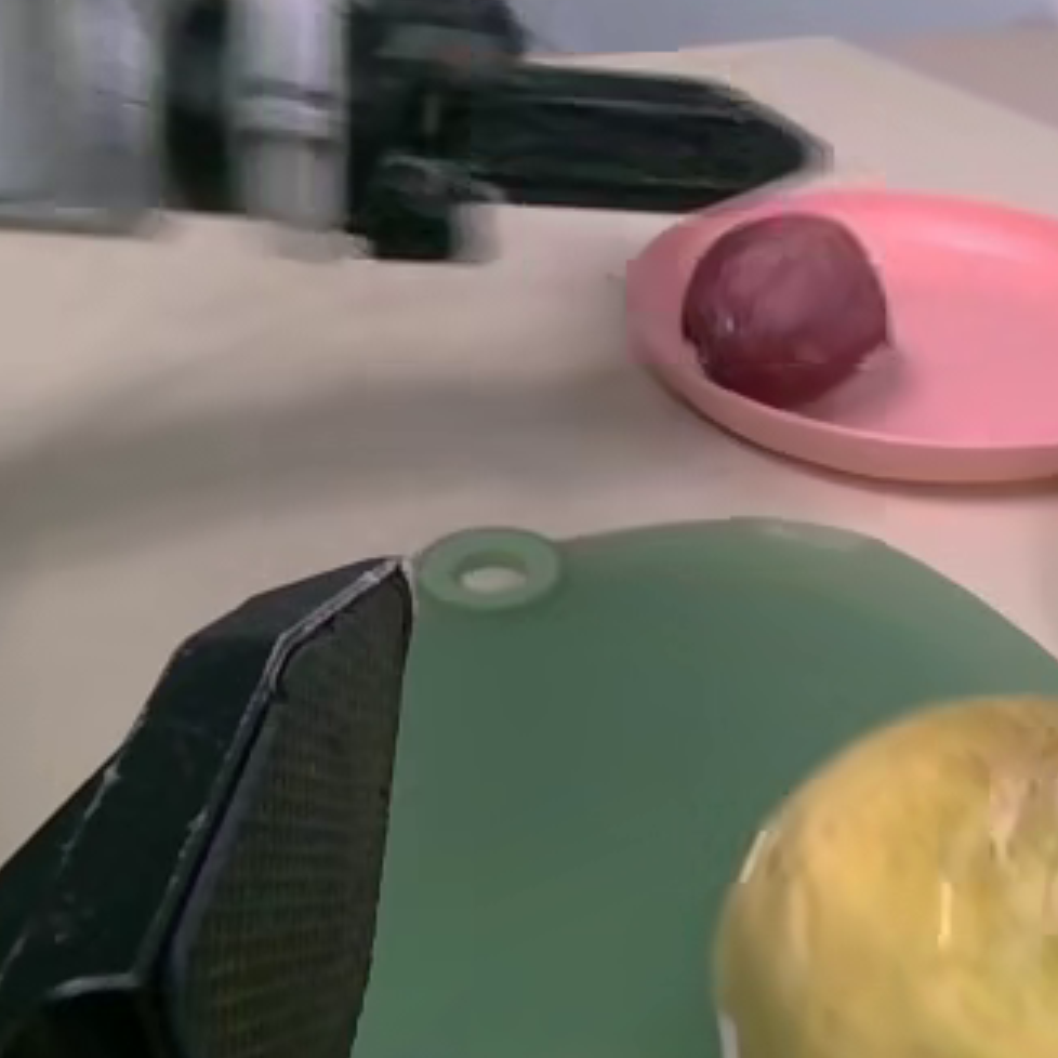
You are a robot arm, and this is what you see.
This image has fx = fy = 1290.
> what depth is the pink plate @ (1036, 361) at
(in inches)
16.8 in
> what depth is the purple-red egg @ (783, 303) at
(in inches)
15.1 in
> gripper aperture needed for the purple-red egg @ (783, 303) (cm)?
6.0 cm
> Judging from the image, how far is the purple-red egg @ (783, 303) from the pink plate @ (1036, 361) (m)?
0.099 m
